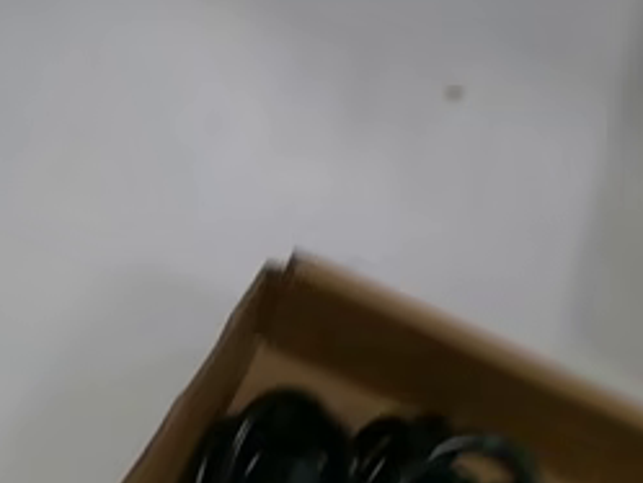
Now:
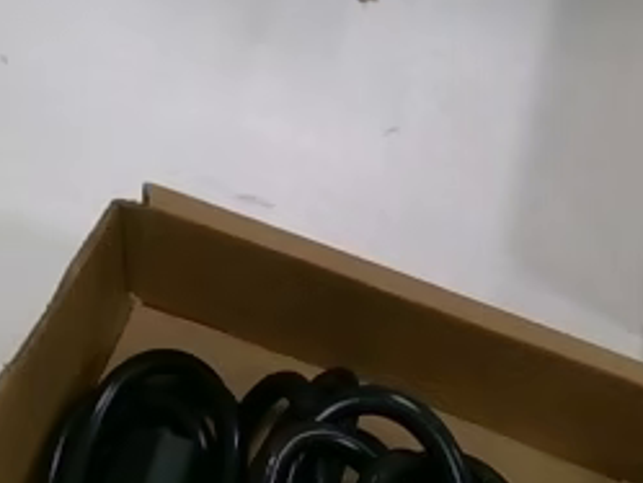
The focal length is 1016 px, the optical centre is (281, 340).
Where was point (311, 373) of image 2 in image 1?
[409, 416]
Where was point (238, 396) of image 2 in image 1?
[352, 433]
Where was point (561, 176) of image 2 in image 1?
[615, 261]
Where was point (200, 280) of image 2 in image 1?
[322, 331]
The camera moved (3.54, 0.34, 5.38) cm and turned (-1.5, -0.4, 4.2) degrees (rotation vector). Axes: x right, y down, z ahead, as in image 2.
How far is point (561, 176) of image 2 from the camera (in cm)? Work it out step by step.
Same point in image 1: (615, 261)
Lens distortion: small
With the camera's turn undone = (615, 261) rotated by (1.5, 0.4, -4.2) degrees = (616, 209)
Shift in x = 616 - 561 = 55 px
Pixels from centre = 616 - 281 = 335 px
Depth = (focal length * move right - pixels from centre * move ahead) / shift = (1016 * 3.54 - 335 * 5.38) / 55 = (3596.64 - 1802.3) / 55 = 1794.34 / 55 = 32.6 cm
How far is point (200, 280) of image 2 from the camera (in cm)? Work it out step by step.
Same point in image 1: (322, 331)
Lens distortion: small
With the camera's turn undone = (322, 331) rotated by (1.5, 0.4, -4.2) degrees = (327, 301)
Shift in x = 327 - 200 = 127 px
Pixels from centre = 327 - 281 = 46 px
Depth = (focal length * move right - pixels from centre * move ahead) / shift = (1016 * 3.54 - 46 * 5.38) / 127 = (3596.64 - 247.48) / 127 = 3349.16 / 127 = 26.4 cm
